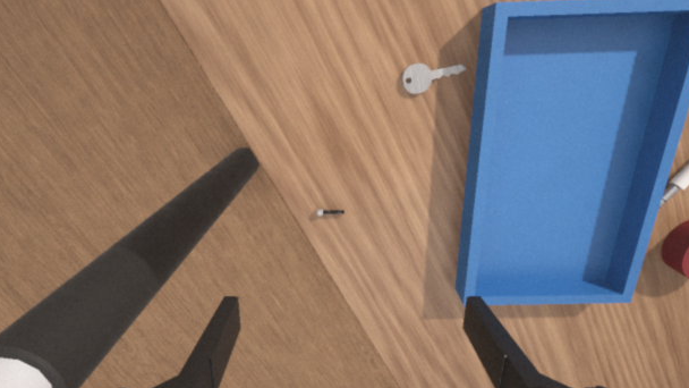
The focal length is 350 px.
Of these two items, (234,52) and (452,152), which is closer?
(234,52)

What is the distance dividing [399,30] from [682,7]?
0.533ft

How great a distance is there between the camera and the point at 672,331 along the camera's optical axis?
317 millimetres

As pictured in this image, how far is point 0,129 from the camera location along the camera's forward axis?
40.26 inches

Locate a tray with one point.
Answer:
(572, 144)

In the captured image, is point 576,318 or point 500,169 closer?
point 500,169

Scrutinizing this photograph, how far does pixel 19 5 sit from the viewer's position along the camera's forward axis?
91.2 centimetres

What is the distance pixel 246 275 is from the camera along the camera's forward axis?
119.3cm

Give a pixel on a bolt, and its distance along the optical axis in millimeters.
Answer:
(329,211), 273 millimeters

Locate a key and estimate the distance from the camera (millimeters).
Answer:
[425,76], 240 millimeters

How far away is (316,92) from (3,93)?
1.222 m

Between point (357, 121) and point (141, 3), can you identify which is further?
point (141, 3)

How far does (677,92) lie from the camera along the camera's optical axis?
229mm

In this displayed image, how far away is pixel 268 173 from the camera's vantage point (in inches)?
10.48

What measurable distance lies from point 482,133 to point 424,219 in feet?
0.263

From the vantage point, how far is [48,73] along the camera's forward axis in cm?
97.0

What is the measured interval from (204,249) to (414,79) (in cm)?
108.0

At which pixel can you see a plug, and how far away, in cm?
(682,179), 26.1 cm

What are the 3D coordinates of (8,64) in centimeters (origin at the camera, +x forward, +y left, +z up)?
(96.1, 92.8, 35.9)

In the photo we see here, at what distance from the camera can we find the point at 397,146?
0.260 m

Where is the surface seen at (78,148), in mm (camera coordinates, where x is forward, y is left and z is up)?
(1042, 792, 137)
